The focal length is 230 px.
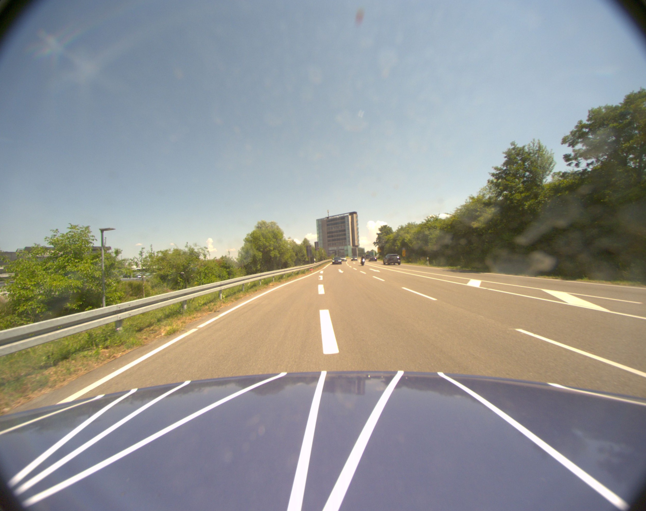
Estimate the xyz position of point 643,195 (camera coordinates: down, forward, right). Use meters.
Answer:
(-3.17, 11.47, 16.16)

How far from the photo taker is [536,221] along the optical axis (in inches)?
677

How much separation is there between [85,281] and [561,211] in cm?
2854

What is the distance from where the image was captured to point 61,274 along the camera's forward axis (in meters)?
10.7

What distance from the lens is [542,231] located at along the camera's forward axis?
16.2 m

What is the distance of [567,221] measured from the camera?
15.0 metres

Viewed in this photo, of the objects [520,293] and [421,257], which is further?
[421,257]

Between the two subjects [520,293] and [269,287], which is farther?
[269,287]

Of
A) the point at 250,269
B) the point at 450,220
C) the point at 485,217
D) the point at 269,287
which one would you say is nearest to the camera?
the point at 269,287

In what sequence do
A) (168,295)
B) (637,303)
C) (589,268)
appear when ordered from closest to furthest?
(637,303), (589,268), (168,295)

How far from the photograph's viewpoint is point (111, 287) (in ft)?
38.0

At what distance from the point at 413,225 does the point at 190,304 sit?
178 feet

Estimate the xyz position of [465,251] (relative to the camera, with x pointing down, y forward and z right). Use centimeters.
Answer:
(-80, 2622, 1637)

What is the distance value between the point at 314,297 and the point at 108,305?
12.0m

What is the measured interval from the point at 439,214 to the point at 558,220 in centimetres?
2436

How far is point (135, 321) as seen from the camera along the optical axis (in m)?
4.69

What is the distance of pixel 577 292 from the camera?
8856 millimetres

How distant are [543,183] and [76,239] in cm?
3060

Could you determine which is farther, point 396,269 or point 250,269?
point 250,269

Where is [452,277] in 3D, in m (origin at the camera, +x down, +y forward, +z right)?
(1.29, 15.39, 8.73)

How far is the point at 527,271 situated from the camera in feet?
55.1

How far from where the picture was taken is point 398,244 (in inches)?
2023

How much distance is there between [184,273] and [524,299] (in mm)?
23316
